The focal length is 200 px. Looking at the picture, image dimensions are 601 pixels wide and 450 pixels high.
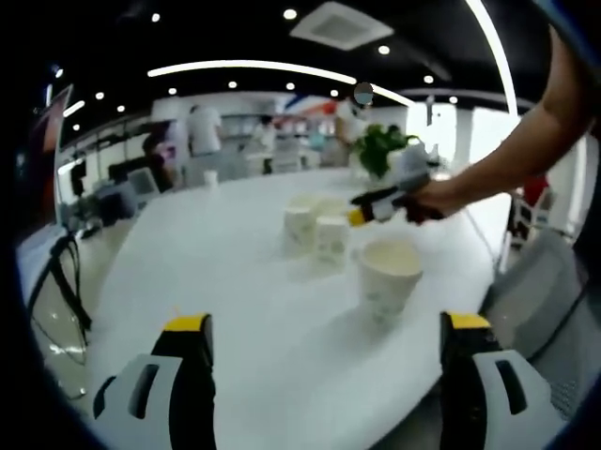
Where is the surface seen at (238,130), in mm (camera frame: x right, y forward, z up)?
(-2098, 4396, 2573)

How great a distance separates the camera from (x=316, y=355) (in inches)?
7.36

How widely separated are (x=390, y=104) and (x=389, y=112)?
30.0cm

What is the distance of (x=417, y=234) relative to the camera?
462 mm

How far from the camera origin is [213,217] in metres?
0.549

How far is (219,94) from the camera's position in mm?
3720

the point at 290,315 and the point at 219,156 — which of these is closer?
the point at 290,315

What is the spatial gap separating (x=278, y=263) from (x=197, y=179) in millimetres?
1158

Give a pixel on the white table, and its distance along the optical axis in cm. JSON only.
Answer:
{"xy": [234, 281], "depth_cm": 29.5}

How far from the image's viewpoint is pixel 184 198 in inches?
30.15

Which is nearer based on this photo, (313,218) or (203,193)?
(313,218)

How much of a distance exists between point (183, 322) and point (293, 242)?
27.8 cm

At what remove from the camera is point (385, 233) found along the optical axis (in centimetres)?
46.3

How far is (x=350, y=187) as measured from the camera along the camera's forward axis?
91.5cm

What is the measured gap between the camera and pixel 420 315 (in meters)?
0.233

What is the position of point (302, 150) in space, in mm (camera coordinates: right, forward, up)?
(-278, 3161, 1341)

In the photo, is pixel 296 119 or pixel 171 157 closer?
pixel 171 157

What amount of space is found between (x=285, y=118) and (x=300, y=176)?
190.50 inches
